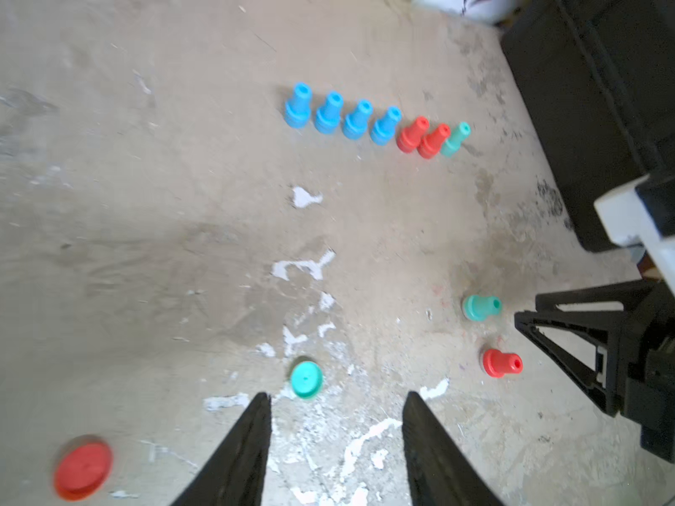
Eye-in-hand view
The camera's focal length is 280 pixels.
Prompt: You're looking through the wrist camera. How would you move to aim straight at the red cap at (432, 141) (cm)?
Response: right 11.0 / up 4.2

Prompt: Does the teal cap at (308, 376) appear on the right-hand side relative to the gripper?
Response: No.

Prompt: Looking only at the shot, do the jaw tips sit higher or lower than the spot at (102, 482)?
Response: Higher.

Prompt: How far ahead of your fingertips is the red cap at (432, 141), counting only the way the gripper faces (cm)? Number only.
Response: 29.3

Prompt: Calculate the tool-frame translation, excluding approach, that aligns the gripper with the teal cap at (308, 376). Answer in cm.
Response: left 2.6 / down 10.4

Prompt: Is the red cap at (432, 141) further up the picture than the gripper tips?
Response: Yes.

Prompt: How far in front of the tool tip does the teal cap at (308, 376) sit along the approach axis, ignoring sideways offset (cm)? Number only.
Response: 10.1

